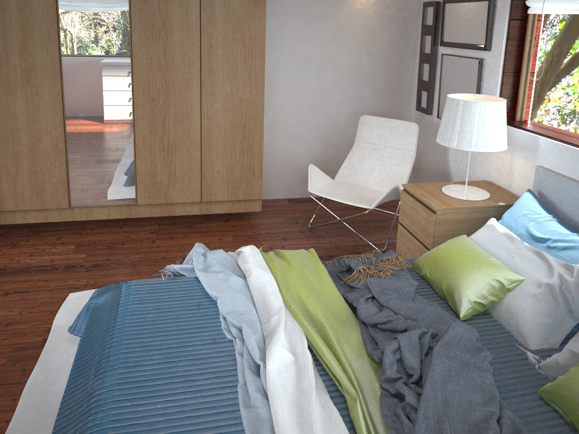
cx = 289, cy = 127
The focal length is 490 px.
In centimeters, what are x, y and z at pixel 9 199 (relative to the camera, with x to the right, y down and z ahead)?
(-184, 47, 323)

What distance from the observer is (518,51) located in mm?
3144

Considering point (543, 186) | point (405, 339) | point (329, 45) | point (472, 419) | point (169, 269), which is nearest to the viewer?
point (472, 419)

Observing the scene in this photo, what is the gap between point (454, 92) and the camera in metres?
3.62

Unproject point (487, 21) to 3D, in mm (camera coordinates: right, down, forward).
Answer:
(1287, -693, 3212)

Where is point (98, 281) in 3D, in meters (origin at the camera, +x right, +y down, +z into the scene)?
(-1.10, 0.89, 2.85)

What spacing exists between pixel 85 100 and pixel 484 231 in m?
2.53

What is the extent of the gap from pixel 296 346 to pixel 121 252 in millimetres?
1799

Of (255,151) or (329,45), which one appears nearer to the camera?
(255,151)

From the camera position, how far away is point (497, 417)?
4.47 ft

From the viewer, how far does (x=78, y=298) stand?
2646 millimetres

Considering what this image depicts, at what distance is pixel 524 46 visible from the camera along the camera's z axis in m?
3.13

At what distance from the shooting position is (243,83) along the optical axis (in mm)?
3404

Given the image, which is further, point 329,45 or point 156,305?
point 329,45

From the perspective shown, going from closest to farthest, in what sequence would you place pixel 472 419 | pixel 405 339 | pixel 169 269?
pixel 472 419 < pixel 405 339 < pixel 169 269

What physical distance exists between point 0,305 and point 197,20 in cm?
199

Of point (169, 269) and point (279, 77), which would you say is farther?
point (279, 77)

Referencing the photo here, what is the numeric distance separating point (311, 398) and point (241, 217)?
2.37m

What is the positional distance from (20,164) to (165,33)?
127cm

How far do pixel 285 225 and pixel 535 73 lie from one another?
200cm

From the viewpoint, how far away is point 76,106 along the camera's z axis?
3215 mm

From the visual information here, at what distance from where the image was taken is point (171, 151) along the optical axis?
11.1 ft

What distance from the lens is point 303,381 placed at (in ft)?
5.30
